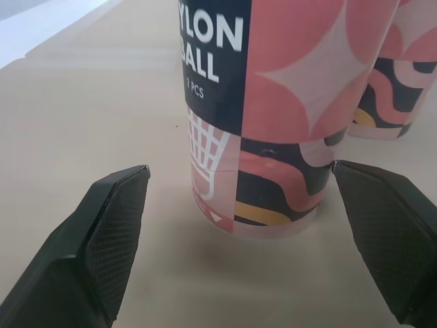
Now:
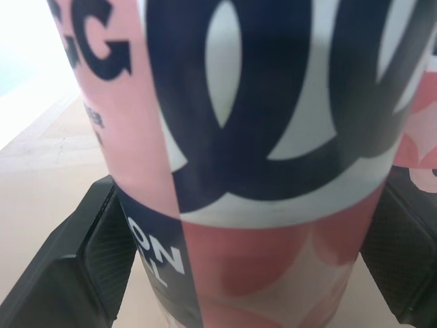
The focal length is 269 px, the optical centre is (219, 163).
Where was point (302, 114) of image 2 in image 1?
out of view
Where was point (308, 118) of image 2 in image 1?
out of view
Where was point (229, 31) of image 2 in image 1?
out of view
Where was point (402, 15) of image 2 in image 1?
out of view
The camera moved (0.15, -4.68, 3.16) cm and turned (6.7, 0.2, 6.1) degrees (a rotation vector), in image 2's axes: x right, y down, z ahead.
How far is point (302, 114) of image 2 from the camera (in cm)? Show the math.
Match in image 1: out of view, so can't triangulate
Depth by eye ≈ 4.0 cm
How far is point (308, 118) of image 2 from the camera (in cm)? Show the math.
Match in image 1: out of view, so can't triangulate
Depth by eye ≈ 4.0 cm
